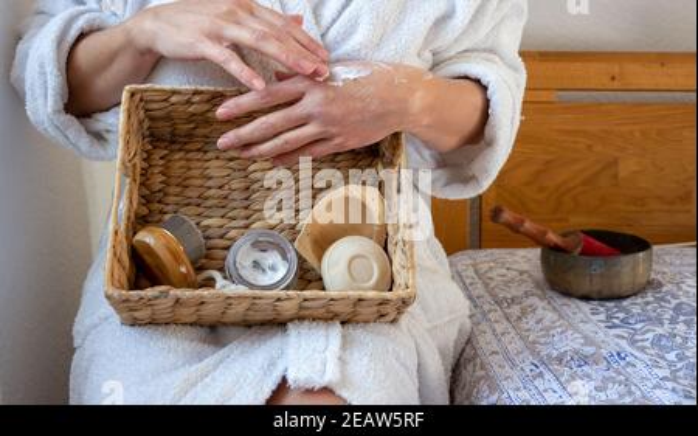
Of the two, the brass bowl at (601, 269) and the wicker basket, the one nearest the camera is the wicker basket.
The scene depth at pixel (385, 281) is 1.1 meters.
As the crow flies, the wicker basket at (224, 216) to the brass bowl at (601, 269) is 0.5 meters.
The depth of pixel (687, 112) is 1.7 meters.
How much farther pixel (635, 70) is than pixel (84, 135) from the camera: 0.5 meters.
